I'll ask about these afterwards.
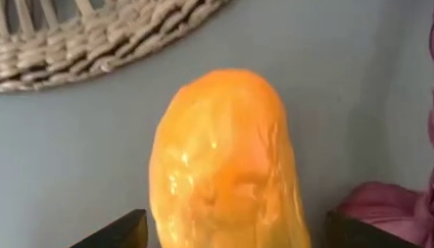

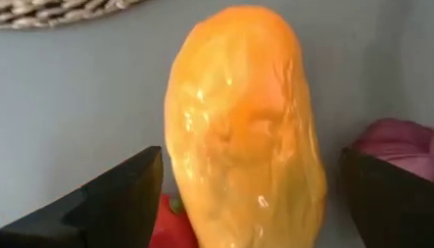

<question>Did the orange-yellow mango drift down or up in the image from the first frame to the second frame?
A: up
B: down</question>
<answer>A: up</answer>
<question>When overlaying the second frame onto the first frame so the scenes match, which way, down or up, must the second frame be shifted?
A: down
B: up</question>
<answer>A: down</answer>
